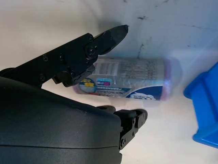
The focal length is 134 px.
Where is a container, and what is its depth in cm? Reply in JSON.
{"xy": [129, 80], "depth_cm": 14.5}
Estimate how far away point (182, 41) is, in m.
0.146
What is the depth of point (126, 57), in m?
0.172
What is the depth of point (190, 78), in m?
0.179
